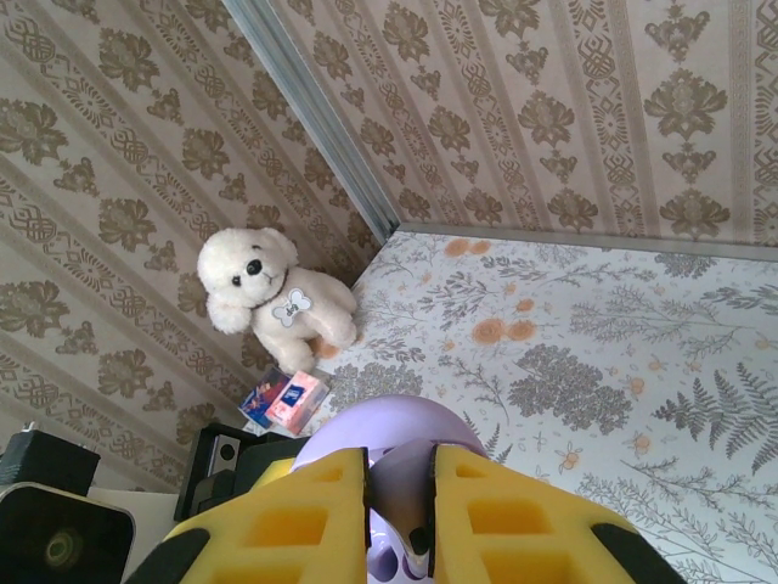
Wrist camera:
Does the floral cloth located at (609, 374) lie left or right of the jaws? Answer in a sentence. Compared with the jaws, the floral cloth located at (609, 374) is off to the right.
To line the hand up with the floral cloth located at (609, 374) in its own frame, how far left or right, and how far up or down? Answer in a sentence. To center the floral cloth located at (609, 374) on the tool axis, the gripper moves 21.8 cm right and 20.3 cm down.
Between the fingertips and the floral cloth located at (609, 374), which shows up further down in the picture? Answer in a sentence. In the picture, the fingertips appear further down.
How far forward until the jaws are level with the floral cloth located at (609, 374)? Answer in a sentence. The approach depth from the fingertips to the floral cloth located at (609, 374) is about 32.2 cm.
